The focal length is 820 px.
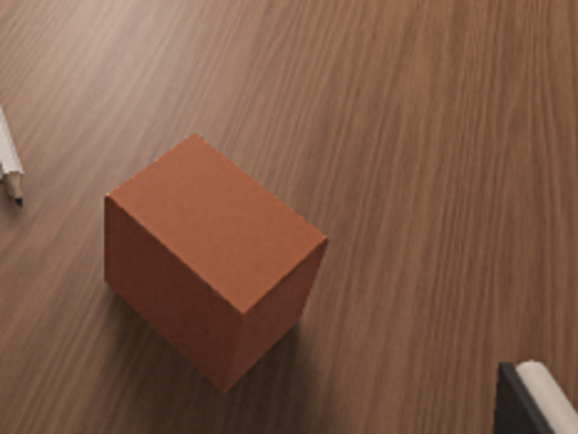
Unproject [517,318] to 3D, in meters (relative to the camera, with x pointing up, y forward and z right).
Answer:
(-0.033, 0.281, 0.075)

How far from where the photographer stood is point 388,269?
0.284 metres

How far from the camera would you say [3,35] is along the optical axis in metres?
0.317

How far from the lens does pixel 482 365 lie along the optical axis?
0.881 feet

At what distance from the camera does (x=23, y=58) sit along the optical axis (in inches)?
12.28

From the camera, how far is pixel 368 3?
14.45 inches

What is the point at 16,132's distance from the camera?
0.951 ft

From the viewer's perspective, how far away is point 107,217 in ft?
0.757

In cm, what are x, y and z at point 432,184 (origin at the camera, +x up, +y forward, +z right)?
(1.2, 30.9, 5.3)

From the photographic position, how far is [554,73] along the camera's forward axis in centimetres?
35.9
